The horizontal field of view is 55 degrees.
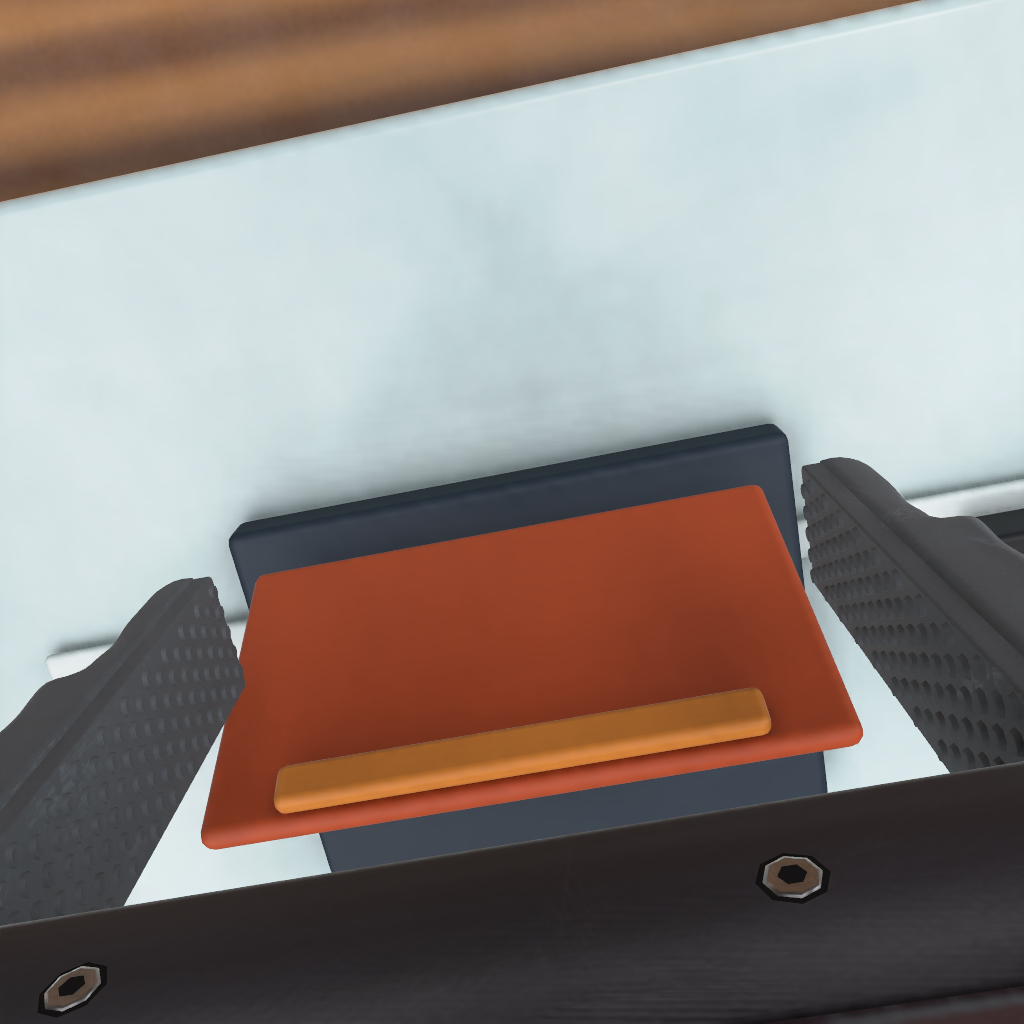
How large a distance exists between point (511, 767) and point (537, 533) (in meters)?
0.074

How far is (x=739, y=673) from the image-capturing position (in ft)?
0.667

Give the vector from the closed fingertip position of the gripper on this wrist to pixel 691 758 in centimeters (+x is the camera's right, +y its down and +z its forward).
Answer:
(3.5, 3.5, 0.6)

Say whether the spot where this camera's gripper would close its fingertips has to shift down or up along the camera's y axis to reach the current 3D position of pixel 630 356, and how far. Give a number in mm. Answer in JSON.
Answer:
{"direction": "up", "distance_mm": 56}

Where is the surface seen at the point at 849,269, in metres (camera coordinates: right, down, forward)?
(0.091, -0.066, 0.265)

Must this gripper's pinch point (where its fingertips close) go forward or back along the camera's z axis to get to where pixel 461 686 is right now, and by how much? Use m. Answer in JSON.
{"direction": "forward", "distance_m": 0.030}

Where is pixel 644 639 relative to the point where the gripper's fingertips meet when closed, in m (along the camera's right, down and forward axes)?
(0.029, 0.015, 0.030)

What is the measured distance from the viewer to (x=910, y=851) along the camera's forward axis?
65 mm

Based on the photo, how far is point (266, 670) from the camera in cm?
23.1

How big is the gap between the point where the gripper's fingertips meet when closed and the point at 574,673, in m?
0.037

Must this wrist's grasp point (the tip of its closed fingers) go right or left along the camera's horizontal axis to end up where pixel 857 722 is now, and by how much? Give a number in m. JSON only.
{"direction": "right", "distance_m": 0.067}

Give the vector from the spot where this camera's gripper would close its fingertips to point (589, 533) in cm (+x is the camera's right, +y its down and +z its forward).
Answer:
(2.0, -0.7, 6.1)

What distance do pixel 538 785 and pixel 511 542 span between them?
7.3cm

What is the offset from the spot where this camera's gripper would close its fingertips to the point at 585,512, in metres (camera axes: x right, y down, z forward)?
(0.021, -0.013, 0.088)

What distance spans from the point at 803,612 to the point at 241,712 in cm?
12.7

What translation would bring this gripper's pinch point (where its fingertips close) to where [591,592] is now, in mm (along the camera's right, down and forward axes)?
(19, 6, 45)

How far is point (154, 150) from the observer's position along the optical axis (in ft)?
0.932

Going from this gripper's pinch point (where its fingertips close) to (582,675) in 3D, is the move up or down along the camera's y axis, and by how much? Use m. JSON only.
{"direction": "down", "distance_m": 0.023}

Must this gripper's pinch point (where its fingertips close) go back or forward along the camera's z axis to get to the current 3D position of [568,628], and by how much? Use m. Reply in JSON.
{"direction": "forward", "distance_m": 0.037}

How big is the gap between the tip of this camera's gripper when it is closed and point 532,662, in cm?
3.8
